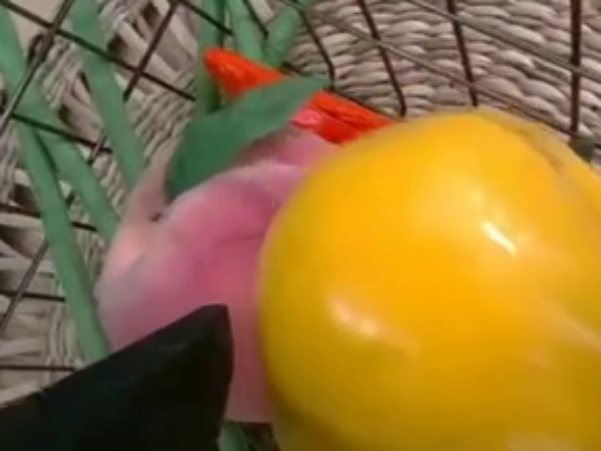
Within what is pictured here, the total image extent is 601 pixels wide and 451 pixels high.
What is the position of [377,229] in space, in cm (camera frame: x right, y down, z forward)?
(1.0, 0.1, 8.9)

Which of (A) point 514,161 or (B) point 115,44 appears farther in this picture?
(B) point 115,44

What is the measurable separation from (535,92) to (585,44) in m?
0.020

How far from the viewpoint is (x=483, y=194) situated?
8.5 centimetres

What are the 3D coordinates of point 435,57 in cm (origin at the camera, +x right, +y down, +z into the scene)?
(4.2, -5.2, 20.4)

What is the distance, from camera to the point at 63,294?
25.7cm

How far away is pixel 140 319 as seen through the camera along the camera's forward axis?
14.4 cm

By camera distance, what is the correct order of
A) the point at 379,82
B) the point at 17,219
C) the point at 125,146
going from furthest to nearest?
the point at 17,219
the point at 125,146
the point at 379,82

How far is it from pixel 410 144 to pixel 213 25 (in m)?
0.164

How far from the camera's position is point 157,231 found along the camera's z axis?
0.477 feet

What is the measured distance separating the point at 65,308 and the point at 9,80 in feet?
0.307

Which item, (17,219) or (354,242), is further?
(17,219)

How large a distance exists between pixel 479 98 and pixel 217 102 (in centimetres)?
8.9

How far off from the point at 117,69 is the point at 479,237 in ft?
0.677

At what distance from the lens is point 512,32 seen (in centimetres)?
19.4

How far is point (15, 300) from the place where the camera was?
247 mm

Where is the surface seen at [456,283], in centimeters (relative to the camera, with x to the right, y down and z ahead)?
(2.0, 0.7, 8.3)

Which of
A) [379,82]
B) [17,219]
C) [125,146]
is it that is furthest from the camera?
[17,219]

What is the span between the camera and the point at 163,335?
96 millimetres

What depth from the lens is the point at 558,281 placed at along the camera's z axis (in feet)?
0.263

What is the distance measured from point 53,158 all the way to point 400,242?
209mm

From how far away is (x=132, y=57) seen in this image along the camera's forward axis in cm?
25.8

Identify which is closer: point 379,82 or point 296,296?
point 296,296
